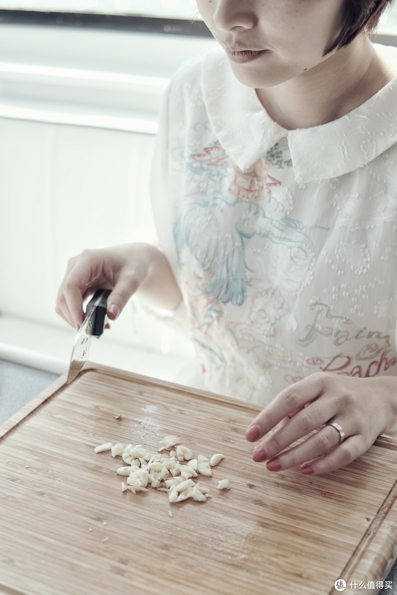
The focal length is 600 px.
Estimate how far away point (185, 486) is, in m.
0.670
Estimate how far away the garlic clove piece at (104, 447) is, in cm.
73.2
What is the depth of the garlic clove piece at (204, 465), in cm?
70.4
